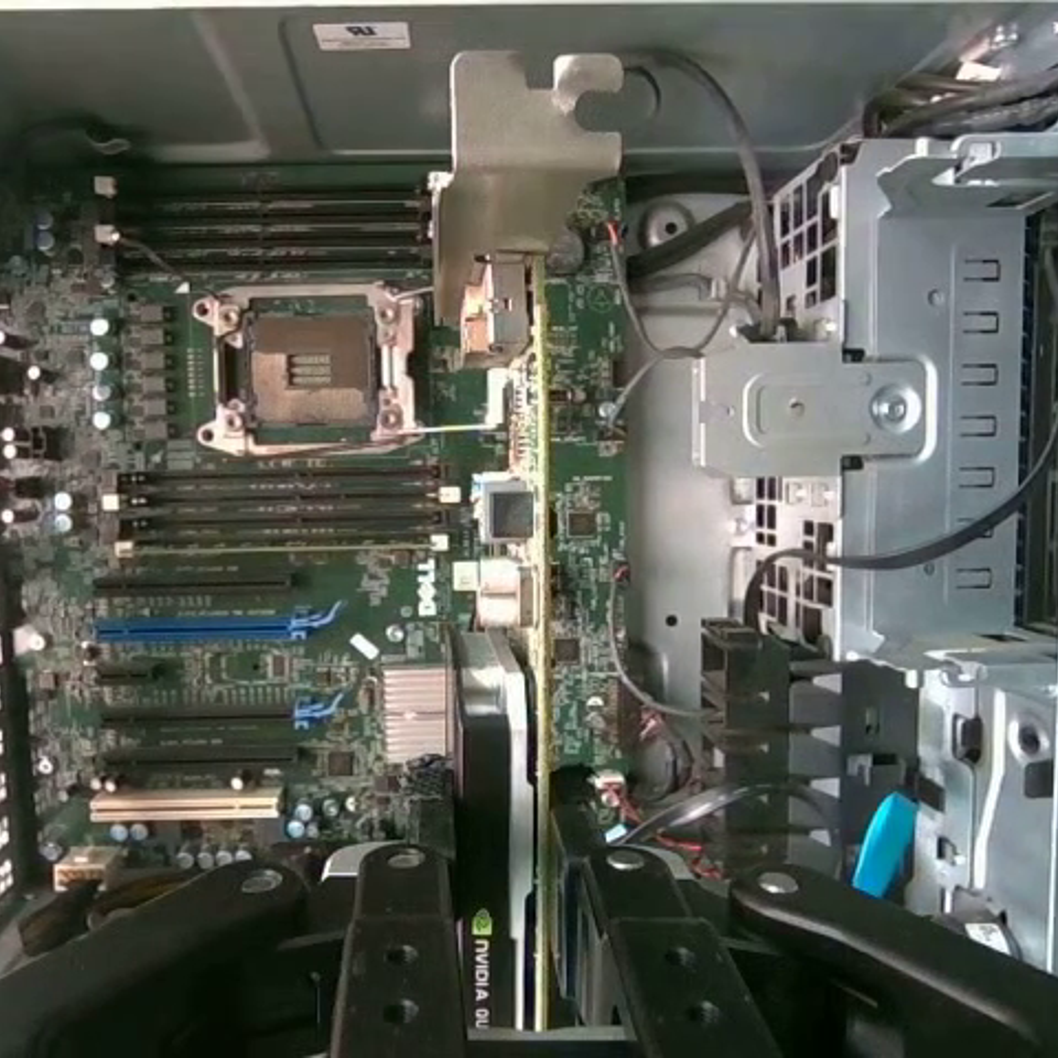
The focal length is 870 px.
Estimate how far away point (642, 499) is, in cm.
41.5
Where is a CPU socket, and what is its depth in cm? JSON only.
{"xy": [309, 373], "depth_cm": 39.0}
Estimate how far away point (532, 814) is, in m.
0.135
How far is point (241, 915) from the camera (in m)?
0.092
